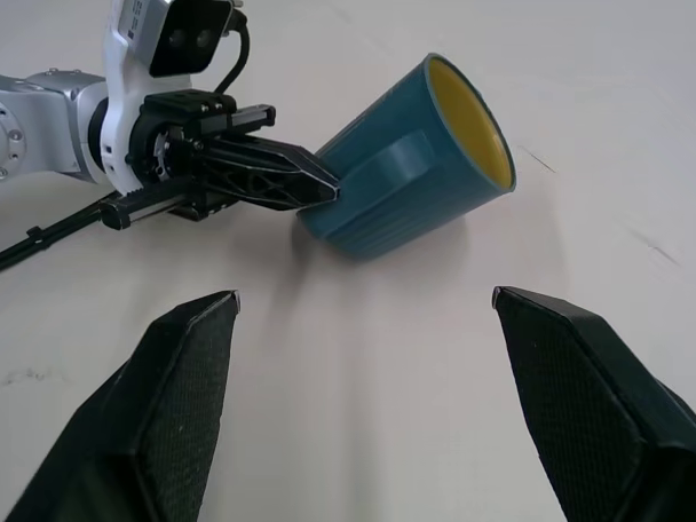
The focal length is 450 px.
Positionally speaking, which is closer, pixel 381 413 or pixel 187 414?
pixel 187 414

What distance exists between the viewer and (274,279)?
0.879 feet

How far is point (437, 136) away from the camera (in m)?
0.202

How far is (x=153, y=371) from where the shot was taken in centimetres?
6.5

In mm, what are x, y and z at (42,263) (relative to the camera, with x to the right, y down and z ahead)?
(-184, 2, 269)

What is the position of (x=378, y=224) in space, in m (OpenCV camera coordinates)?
(0.015, -0.018, 0.230)

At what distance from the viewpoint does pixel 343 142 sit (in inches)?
9.15

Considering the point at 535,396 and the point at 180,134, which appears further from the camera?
the point at 180,134

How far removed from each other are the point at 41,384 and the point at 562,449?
0.249m

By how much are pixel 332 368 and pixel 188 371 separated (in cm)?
17.6

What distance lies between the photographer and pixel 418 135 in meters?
0.206

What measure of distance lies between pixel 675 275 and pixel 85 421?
1.106 ft

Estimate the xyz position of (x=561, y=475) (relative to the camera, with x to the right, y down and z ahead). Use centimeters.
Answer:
(3.5, 3.5, 7.2)

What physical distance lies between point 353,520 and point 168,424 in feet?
0.555

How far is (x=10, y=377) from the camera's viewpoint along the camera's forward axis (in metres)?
0.229

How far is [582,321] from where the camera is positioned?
7.4cm

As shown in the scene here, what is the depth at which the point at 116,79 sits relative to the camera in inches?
7.95

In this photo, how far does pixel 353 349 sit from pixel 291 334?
3.5 cm

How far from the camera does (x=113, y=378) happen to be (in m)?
0.068

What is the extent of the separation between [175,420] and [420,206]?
6.88 inches

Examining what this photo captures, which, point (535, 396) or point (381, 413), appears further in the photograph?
point (381, 413)
